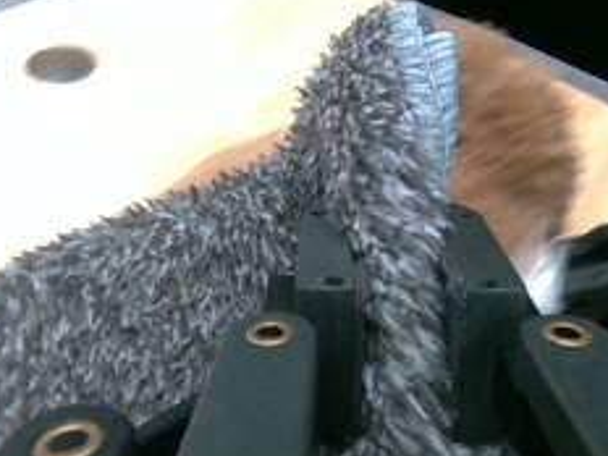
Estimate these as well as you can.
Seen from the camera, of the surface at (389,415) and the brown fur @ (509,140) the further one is the brown fur @ (509,140).
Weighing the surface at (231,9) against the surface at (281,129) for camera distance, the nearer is the surface at (281,129).
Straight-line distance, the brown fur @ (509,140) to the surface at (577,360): 0.142 m.
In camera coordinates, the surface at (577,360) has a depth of 0.067 m.
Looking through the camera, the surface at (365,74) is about 0.121 m away.
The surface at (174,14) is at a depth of 0.467 m.
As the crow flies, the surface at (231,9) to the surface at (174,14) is 0.046 m.
